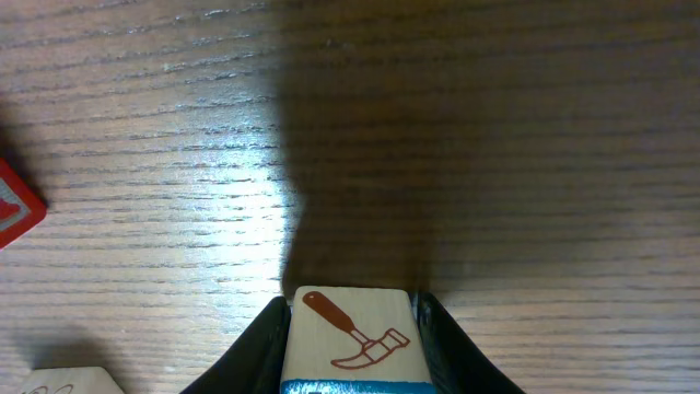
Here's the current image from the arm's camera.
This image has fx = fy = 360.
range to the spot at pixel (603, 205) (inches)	3.1
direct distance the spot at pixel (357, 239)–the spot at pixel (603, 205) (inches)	2.2
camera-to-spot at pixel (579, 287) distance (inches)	3.5
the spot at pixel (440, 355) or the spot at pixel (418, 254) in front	spot at pixel (440, 355)
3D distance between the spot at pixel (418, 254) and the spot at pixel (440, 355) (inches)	1.0
